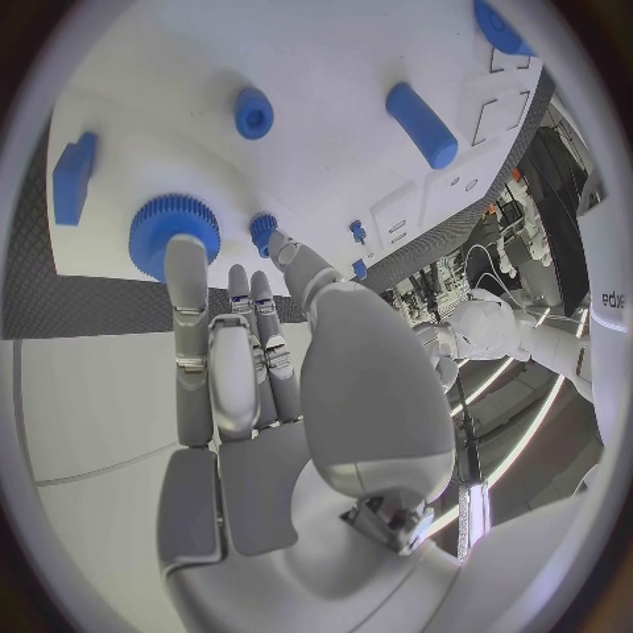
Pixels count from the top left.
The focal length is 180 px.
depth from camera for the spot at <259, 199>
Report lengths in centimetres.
11.0

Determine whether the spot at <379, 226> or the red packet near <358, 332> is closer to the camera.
No red packet in view.

